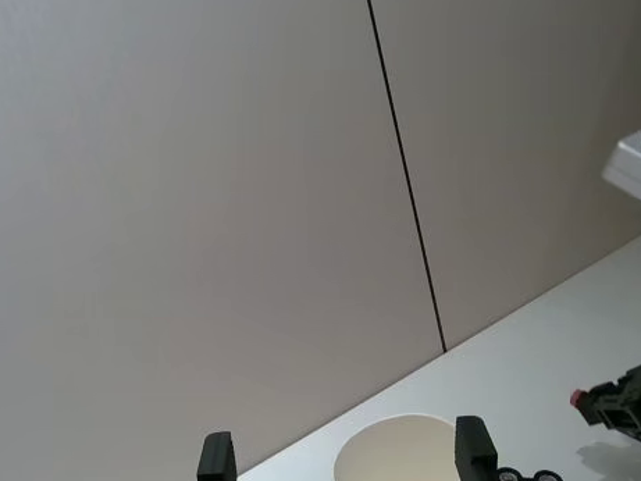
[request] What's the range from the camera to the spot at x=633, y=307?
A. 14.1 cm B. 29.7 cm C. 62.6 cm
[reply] C.
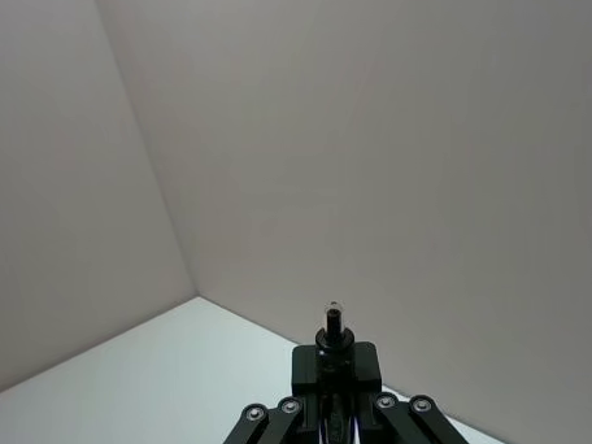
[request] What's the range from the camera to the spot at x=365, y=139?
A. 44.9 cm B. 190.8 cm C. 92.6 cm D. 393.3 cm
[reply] A.
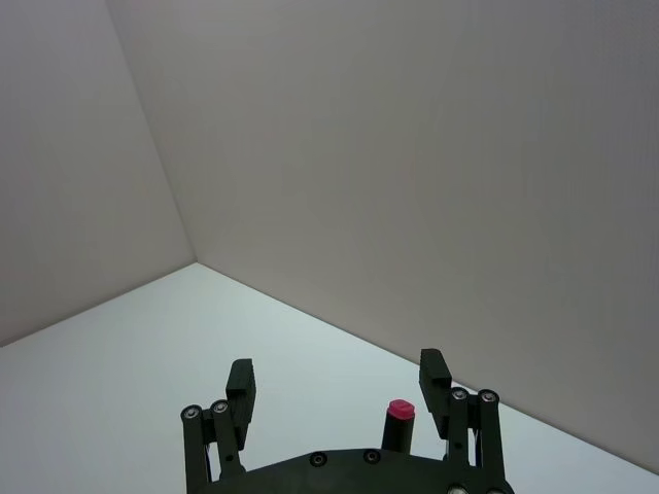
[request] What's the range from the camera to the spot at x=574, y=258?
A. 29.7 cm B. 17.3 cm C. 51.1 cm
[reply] A.
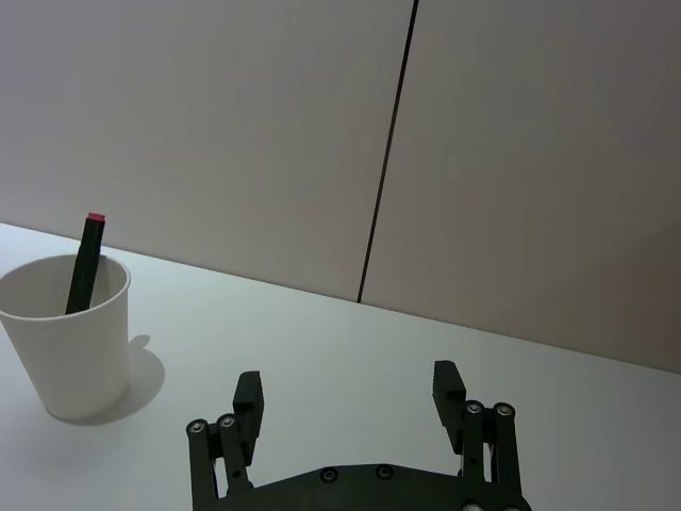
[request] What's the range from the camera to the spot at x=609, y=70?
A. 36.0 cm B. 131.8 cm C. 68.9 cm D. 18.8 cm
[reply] A.
